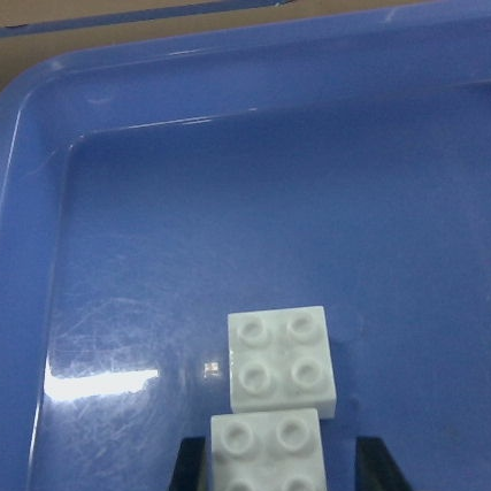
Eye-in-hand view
Operator: what depth is the tray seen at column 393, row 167 at
a: 123mm
b: 229mm
c: 427mm
Robot: b
Operator: How much distance separates the camera from the block seen at column 268, row 468?
a: 225mm
b: 150mm
c: 338mm
d: 100mm
Robot: b
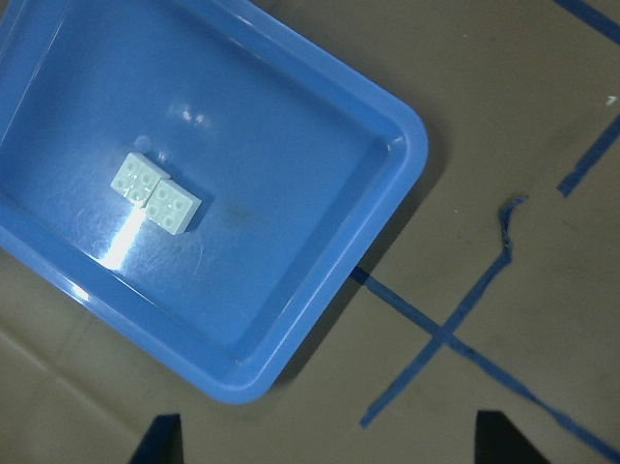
Operator: what depth is the block seen at column 171, row 207 at
a: 379mm
b: 181mm
Robot: a
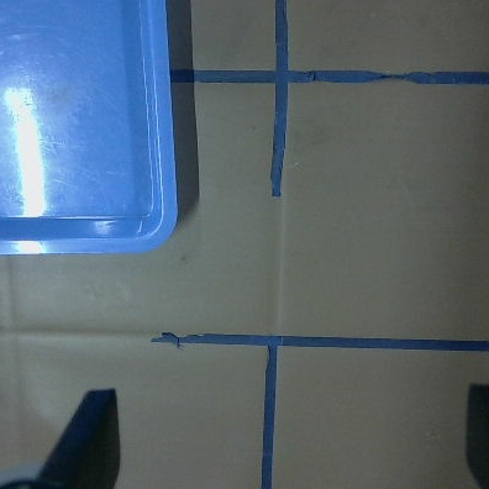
Operator: what depth is the tray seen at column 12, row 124 at
a: 320mm
b: 489mm
Robot: b
